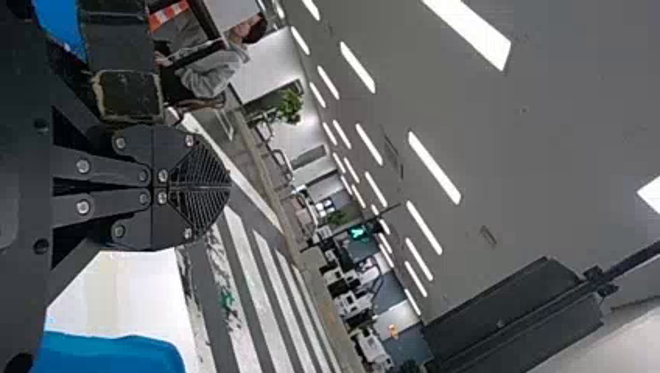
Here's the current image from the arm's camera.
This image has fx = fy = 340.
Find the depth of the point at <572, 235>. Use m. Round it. 2.76 m
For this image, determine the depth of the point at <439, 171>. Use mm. 4725 mm
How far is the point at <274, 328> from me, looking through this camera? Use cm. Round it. 348 cm
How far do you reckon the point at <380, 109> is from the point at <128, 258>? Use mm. 5662 mm
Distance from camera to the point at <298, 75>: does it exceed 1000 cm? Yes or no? no
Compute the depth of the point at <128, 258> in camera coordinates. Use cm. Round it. 48 cm
